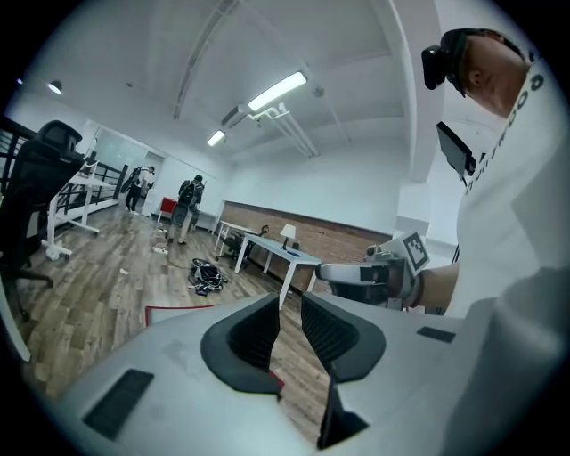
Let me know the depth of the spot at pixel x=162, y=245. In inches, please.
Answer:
75.2
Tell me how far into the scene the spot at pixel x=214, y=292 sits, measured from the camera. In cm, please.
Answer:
143.6
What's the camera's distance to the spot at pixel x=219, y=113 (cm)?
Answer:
259.3
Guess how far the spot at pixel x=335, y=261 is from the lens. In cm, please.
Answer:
205.2
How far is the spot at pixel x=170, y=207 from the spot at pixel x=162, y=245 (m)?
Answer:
1.941
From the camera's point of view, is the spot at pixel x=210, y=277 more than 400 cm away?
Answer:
nope
